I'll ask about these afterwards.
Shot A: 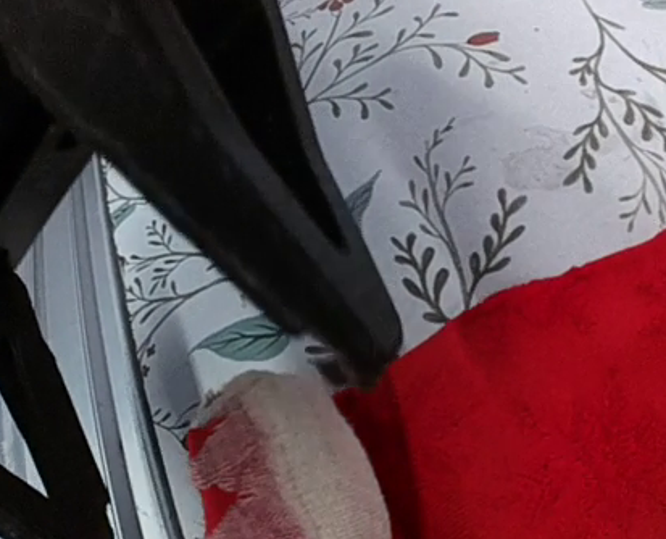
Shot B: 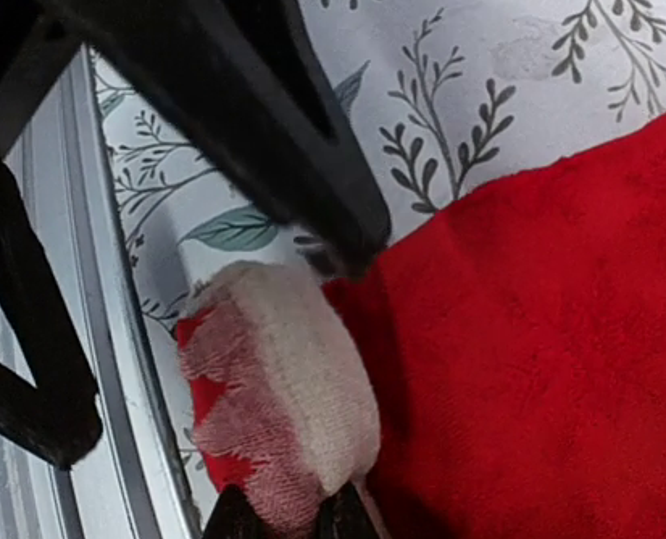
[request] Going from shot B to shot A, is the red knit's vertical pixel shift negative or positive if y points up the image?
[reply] negative
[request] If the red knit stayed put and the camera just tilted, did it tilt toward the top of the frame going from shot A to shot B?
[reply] no
